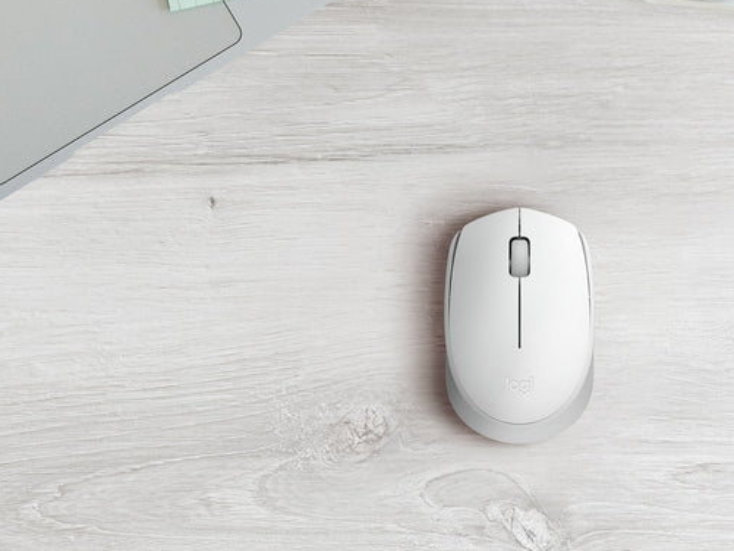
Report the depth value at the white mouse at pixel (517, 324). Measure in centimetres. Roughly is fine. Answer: 67 centimetres, roughly.
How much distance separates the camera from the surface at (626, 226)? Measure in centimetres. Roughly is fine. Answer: Looks like 71 centimetres.
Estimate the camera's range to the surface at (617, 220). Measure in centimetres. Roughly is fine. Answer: I'd estimate 71 centimetres.
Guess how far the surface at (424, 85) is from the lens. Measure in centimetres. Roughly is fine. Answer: It's roughly 70 centimetres from the lens.
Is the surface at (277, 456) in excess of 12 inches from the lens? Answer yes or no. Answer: Yes
